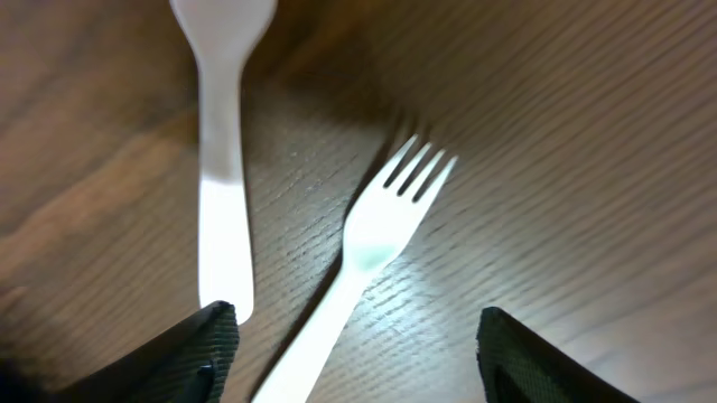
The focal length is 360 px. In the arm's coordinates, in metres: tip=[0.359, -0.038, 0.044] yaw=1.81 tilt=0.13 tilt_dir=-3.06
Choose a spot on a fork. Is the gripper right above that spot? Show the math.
Fork: at (387, 213)
Spot straight below the gripper: (353, 245)
Gap right in the image: about 0.014 m
Gap up in the image: about 0.013 m
Image right, in the arm's axes = (cos(yaw), sin(yaw)) = (cos(1.81), sin(1.81)) = (-0.237, 0.972)
Image up, in the arm's axes = (-sin(yaw), cos(yaw)) = (-0.972, -0.237)
Move = gap right * image right + gap up * image up = 0.014 * (-0.237, 0.972) + 0.013 * (-0.972, -0.237) = (-0.016, 0.011) m
New position = tip + move = (0.359, -0.038) + (-0.016, 0.011) = (0.343, -0.027) m
Distance to move = sqrt((-0.016)^2 + 0.011^2) = 0.019 m
Lined up (within 0.02 m)? 0.019 < 0.02, so yes
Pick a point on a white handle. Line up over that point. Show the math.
White handle: at (287, 385)
Spot straight below the gripper: (353, 245)
Gap right in the image: about -0.032 m
Gap up in the image: about -0.076 m
Image right, in the arm's axes = (cos(yaw), sin(yaw)) = (cos(1.81), sin(1.81)) = (-0.237, 0.972)
Image up, in the arm's axes = (-sin(yaw), cos(yaw)) = (-0.972, -0.237)
Move = gap right * image right + gap up * image up = -0.032 * (-0.237, 0.972) + (-0.076) * (-0.972, -0.237) = (0.081, -0.013) m
New position = tip + move = (0.359, -0.038) + (0.081, -0.013) = (0.440, -0.051) m
Distance to move = sqrt(0.081^2 + (-0.013)^2) = 0.082 m
Already lined up (within 0.02 m)? 0.082 >= 0.02, so no
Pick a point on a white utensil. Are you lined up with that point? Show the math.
White utensil: at (225, 24)
Spot straight below the gripper: (353, 245)
Gap right in the image: about -0.042 m
Gap up in the image: about 0.081 m
Image right, in the arm's axes = (cos(yaw), sin(yaw)) = (cos(1.81), sin(1.81)) = (-0.237, 0.972)
Image up, in the arm's axes = (-sin(yaw), cos(yaw)) = (-0.972, -0.237)
Move = gap right * image right + gap up * image up = -0.042 * (-0.237, 0.972) + 0.081 * (-0.972, -0.237) = (-0.069, -0.060) m
New position = tip + move = (0.359, -0.038) + (-0.069, -0.060) = (0.290, -0.098) m
Distance to move = sqrt((-0.069)^2 + (-0.060)^2) = 0.091 m
Lined up (within 0.02 m)? 0.091 >= 0.02, so no
